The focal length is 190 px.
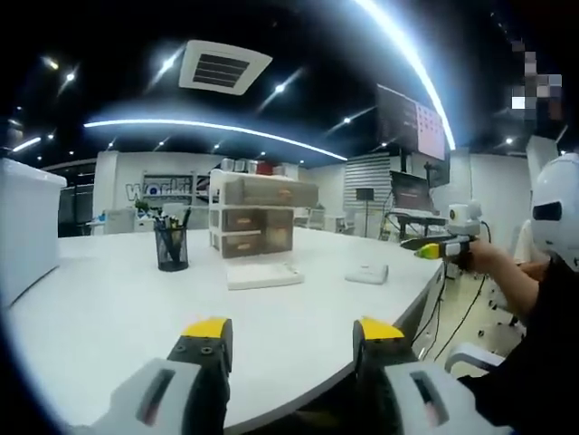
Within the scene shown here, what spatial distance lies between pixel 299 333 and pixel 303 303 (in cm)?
7.9

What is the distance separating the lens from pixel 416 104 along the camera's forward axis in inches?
30.59

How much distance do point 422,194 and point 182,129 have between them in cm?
458.1

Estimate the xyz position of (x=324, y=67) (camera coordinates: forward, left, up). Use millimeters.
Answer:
(1835, -415, 2156)

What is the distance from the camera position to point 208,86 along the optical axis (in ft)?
5.729

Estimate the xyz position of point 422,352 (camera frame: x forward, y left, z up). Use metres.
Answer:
(0.847, -0.853, -0.810)

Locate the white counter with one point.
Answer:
(109, 308)

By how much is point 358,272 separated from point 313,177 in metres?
6.127

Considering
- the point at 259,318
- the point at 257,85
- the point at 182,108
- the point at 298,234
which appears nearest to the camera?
the point at 259,318

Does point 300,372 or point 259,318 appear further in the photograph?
point 259,318

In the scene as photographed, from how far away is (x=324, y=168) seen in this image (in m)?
5.965

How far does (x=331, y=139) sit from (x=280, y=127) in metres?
1.365

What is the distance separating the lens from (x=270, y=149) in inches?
205.20

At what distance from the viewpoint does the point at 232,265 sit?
1.458 ft

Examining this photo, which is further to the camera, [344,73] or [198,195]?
[198,195]

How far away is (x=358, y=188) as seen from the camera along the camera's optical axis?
5212 millimetres

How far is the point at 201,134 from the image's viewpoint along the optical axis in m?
3.801

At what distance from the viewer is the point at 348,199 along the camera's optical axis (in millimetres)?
5500
